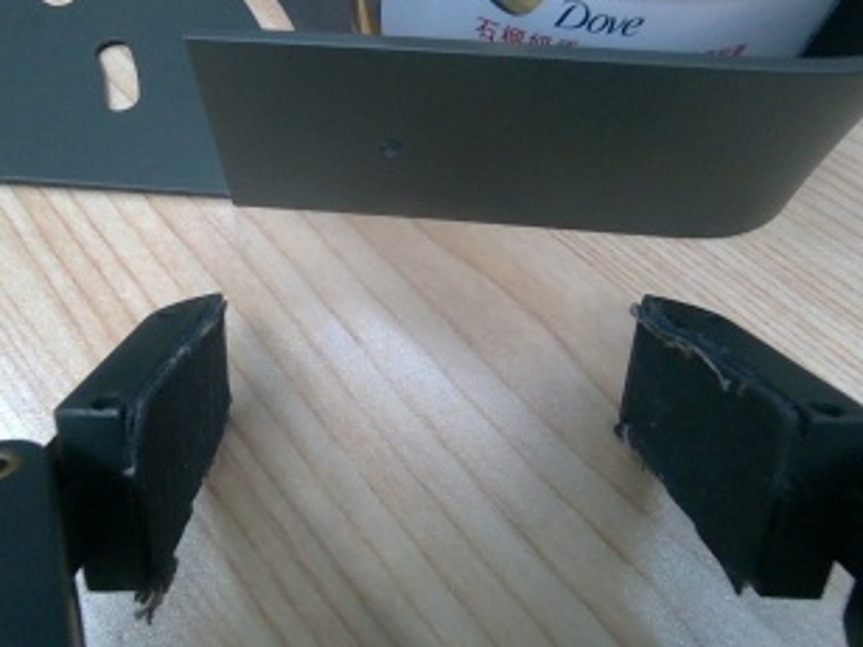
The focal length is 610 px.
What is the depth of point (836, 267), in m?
0.12
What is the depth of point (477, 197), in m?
0.12
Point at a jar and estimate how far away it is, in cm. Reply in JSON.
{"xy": [617, 12], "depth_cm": 8.7}
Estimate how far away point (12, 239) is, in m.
0.12
